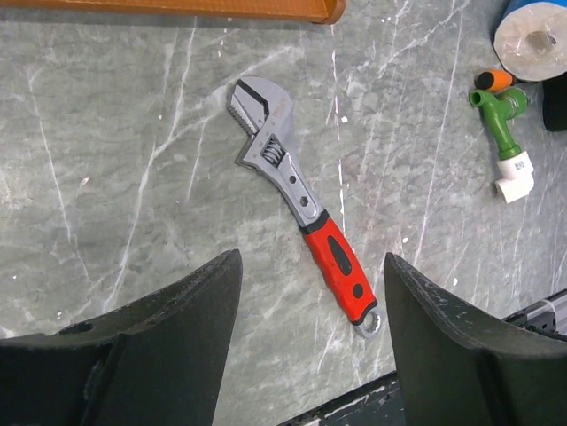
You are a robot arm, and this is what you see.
Compared with the small white fitting @ x=515, y=185, is the green tap fitting @ x=501, y=108 down or up in the picture? up
For the orange handle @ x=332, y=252 to reach the small white fitting @ x=515, y=185, which depth direction relative to the camera is needed: farther or closer? farther
If a person carried the green tap fitting @ x=501, y=108 to the orange handle, would they be moving it farther from the camera or closer to the camera? closer
